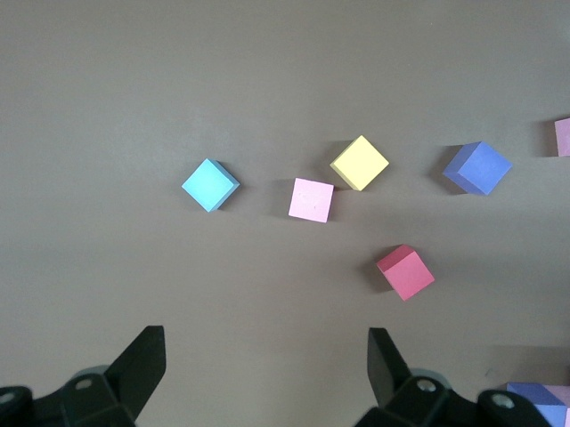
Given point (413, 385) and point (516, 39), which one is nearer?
point (413, 385)

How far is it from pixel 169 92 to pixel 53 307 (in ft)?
1.47

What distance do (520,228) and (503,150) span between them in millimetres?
138

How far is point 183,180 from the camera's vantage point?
1.969 ft

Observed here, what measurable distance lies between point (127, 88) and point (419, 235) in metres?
0.56

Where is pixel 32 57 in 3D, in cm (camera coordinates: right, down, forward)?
(-43.4, -27.2, 58.3)

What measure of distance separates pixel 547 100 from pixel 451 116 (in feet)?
0.52

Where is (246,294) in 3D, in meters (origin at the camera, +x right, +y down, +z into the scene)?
(-0.075, 0.138, 0.621)

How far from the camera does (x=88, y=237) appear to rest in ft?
2.02

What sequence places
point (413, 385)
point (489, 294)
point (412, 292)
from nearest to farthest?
point (413, 385) < point (412, 292) < point (489, 294)

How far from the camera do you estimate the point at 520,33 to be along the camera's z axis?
558 millimetres

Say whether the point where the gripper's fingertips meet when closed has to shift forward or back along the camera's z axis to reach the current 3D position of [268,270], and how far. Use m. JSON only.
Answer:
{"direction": "forward", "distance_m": 0.451}

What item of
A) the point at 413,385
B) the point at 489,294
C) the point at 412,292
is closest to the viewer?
the point at 413,385

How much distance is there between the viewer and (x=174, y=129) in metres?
0.59

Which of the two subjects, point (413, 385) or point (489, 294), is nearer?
point (413, 385)

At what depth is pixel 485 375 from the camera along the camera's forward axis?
2.051 ft

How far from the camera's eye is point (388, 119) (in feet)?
1.90

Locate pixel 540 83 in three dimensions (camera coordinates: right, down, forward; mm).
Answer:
(417, -222, 566)

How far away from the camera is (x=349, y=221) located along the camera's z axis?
0.60 metres

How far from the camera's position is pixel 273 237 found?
60.8cm

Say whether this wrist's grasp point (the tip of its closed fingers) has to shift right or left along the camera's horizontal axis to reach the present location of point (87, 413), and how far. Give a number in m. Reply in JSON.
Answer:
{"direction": "left", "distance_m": 0.041}

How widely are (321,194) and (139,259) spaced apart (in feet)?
1.14

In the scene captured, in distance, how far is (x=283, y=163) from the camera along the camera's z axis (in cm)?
59.2

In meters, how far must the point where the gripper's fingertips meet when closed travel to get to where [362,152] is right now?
0.41

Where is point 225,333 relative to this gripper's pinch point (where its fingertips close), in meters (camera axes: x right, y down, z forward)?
(-0.103, 0.150, 0.467)

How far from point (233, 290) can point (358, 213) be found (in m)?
0.26
